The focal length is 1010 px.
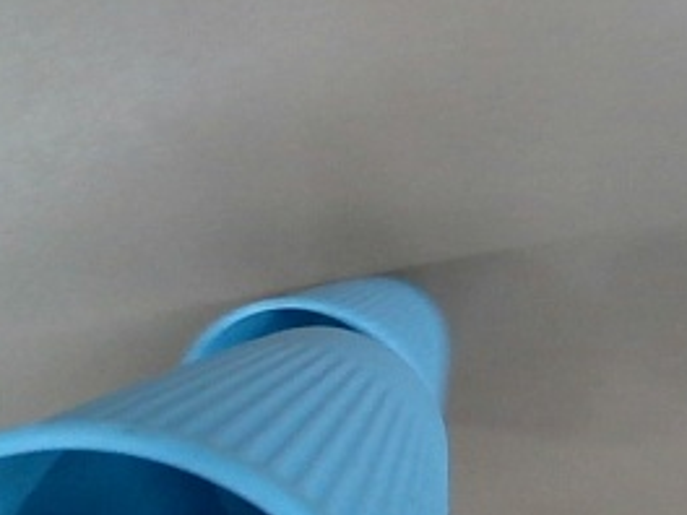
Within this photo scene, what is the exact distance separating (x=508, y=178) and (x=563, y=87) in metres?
0.040

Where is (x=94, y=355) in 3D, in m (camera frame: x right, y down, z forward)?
(-0.101, 0.040, 0.441)

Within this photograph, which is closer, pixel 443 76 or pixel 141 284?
pixel 443 76

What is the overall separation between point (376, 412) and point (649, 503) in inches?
10.27

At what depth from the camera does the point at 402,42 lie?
15.03 inches

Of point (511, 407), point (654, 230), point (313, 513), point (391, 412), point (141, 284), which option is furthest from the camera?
point (141, 284)

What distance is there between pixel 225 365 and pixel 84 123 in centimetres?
27.3

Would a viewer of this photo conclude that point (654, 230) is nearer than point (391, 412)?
No

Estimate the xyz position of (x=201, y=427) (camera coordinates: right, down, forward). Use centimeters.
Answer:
(-1.7, 2.1, 13.2)

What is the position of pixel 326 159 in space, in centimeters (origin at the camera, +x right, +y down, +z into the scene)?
(-0.6, -3.8, 39.8)

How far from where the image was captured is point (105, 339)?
17.25 inches

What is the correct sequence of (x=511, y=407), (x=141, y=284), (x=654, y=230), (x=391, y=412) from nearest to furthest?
(x=391, y=412)
(x=654, y=230)
(x=511, y=407)
(x=141, y=284)

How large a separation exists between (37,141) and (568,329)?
22.7 centimetres

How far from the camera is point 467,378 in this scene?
400 millimetres

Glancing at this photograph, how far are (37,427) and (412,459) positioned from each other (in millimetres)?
62

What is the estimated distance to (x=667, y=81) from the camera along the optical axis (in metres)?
0.358

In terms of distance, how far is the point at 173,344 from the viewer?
0.431 meters

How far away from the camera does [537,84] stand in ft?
1.218

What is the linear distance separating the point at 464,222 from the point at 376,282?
4.1 cm

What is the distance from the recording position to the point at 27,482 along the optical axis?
0.175m

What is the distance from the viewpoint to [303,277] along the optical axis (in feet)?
1.346

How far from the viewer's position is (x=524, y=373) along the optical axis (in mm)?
393
